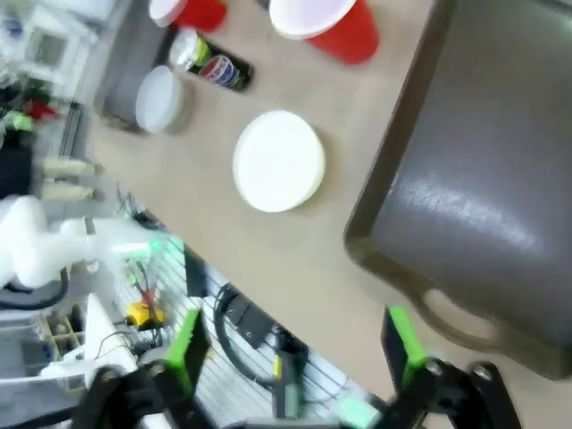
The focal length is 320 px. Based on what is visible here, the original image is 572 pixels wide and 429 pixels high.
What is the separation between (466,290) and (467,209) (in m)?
0.078

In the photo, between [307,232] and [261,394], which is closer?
[307,232]

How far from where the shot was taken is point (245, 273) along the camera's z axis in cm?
44.5

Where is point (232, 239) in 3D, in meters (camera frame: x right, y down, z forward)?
(-0.082, 0.026, 0.457)

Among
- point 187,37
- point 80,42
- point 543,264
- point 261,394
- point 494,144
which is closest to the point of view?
point 543,264

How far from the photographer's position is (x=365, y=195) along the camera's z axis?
1.040ft

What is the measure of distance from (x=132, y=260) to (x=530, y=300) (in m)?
0.848

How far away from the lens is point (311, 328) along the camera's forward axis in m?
0.383

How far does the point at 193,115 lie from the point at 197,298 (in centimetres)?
41.5

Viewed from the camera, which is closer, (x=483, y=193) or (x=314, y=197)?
(x=483, y=193)

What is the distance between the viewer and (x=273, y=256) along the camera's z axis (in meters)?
0.416

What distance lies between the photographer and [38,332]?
2.270 metres

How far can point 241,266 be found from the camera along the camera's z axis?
1.468 feet

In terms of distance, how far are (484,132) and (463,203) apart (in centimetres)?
7.3

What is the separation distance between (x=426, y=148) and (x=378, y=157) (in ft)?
0.171

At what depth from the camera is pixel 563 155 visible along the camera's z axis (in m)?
0.221

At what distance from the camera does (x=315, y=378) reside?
542 mm

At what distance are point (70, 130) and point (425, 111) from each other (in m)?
3.673

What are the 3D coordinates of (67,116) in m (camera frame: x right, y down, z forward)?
(-2.407, -1.131, 2.796)

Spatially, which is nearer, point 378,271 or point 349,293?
point 378,271

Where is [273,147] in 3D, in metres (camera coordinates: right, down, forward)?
(-0.019, -0.085, 0.363)

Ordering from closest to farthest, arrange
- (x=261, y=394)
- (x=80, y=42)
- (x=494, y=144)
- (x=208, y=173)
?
(x=494, y=144) < (x=208, y=173) < (x=261, y=394) < (x=80, y=42)

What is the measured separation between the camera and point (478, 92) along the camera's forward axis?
267 millimetres
